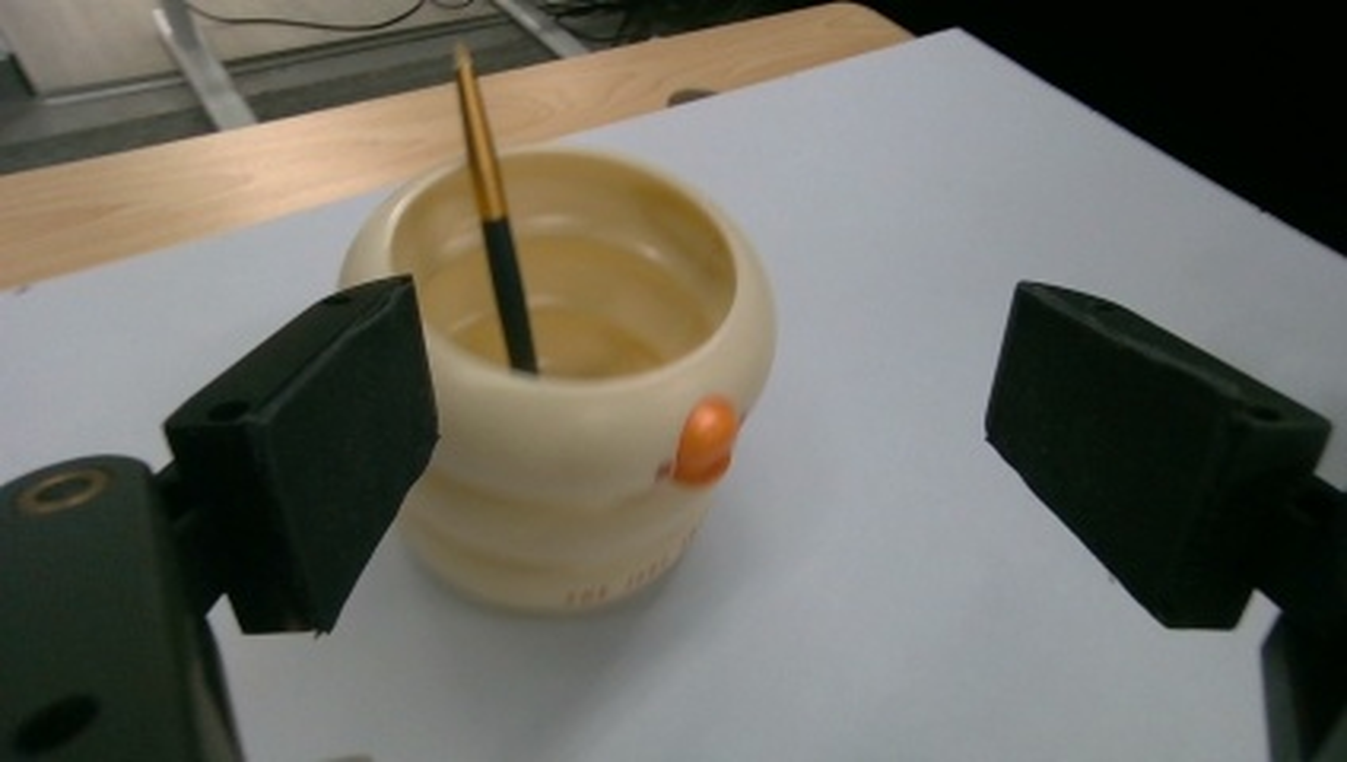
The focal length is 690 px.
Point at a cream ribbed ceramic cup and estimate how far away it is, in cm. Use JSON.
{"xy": [557, 500], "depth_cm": 14.3}
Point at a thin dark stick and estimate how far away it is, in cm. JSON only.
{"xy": [506, 277], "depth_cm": 17.0}
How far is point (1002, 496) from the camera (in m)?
0.26
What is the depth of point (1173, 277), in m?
0.38
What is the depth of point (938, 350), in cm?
30.6
